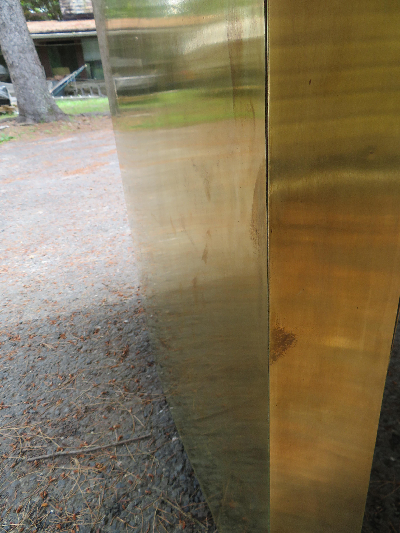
Estimate the distance between the camera and the fallen twig near <88, 448>.
Answer: 181 cm
The spot at pixel <324, 14> and the spot at pixel <86, 446>: which of them is farther from the lens?
Answer: the spot at pixel <86, 446>
which one is more distant the spot at pixel <368, 342> or the spot at pixel <4, 431>
Answer: the spot at pixel <4, 431>
How far is the spot at pixel <324, 14> from the fallen twig near <88, 448>?
Answer: 149 cm
